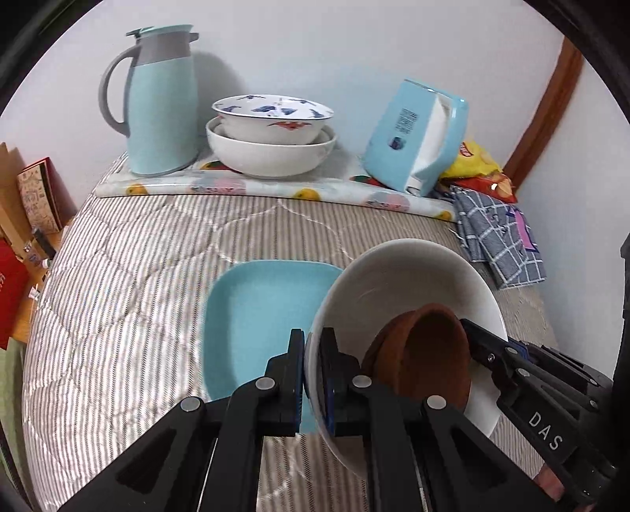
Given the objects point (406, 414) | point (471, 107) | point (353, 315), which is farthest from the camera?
point (471, 107)

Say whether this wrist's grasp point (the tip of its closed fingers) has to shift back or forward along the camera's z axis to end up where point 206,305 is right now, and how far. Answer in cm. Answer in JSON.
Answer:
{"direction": "forward", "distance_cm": 4.3}

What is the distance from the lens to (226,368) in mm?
175

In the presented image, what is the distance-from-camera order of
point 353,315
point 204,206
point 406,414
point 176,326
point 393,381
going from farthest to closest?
1. point 204,206
2. point 176,326
3. point 353,315
4. point 393,381
5. point 406,414

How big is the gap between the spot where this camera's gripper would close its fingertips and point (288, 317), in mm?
87

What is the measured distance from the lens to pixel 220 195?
0.994 ft

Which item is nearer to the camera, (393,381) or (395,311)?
(393,381)

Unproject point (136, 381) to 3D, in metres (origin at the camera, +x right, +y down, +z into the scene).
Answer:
(-0.155, 0.096, 0.158)

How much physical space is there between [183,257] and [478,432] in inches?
10.97

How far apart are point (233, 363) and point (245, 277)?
75 mm

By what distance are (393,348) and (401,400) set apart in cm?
2.5

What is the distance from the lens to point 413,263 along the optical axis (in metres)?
0.126

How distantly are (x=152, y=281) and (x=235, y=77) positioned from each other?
36.9cm

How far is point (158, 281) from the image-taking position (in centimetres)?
21.8

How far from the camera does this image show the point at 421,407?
6.7cm

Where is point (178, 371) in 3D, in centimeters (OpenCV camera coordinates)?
(-11.6, 8.5, 17.6)

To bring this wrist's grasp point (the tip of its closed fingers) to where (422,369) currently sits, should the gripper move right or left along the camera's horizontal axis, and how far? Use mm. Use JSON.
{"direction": "right", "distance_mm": 64}

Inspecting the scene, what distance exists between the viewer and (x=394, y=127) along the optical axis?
32.3cm

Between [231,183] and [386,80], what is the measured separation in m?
0.361

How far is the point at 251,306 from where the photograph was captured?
0.211m

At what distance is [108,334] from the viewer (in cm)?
17.2

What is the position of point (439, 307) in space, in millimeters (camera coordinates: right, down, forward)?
(67, 18, 113)

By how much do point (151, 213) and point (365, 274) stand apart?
293 millimetres

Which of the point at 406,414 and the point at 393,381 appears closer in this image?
the point at 406,414

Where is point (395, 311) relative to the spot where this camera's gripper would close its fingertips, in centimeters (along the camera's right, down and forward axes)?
(5.2, -1.2, 1.2)

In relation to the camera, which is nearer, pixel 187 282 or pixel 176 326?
pixel 176 326

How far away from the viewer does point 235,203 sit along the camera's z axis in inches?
11.86
